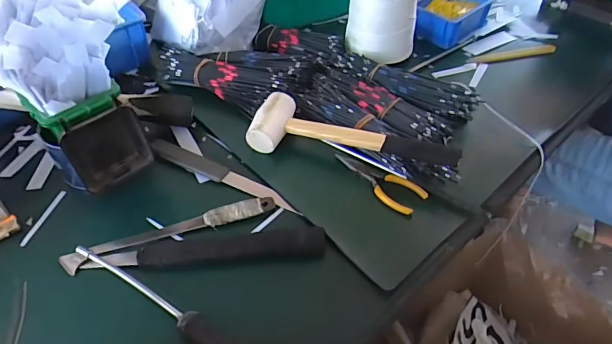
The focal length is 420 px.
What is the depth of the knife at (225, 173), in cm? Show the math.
Edges: (152, 149), (301, 213)
True span parallel to the image plane: about 20.2 cm
Apparent span = sqrt((301 - 152)^2 + (213 - 149)^2) = 162 px
Depth = focal length * true span / apparent span = 420 * 20.2 / 162 = 52.4 cm
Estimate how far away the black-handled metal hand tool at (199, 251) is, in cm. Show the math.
Edges: (101, 257), (325, 239)
True span parallel to the image plane: about 23.4 cm
Apparent span = sqrt((325 - 101)^2 + (257 - 239)^2) = 225 px
Depth = focal length * true span / apparent span = 420 * 23.4 / 225 = 43.7 cm
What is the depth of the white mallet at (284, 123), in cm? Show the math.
Edges: (245, 136), (462, 150)
True span parallel to the image plane: about 27.7 cm
Apparent span = sqrt((462 - 245)^2 + (150 - 136)^2) = 217 px
Depth = focal length * true span / apparent span = 420 * 27.7 / 217 = 53.6 cm
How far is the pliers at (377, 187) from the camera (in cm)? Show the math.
Edges: (338, 153), (423, 200)
True span parallel to the image plane: about 11.8 cm
Apparent span = sqrt((423 - 338)^2 + (200 - 153)^2) = 97 px
Depth = focal length * true span / apparent span = 420 * 11.8 / 97 = 51.1 cm
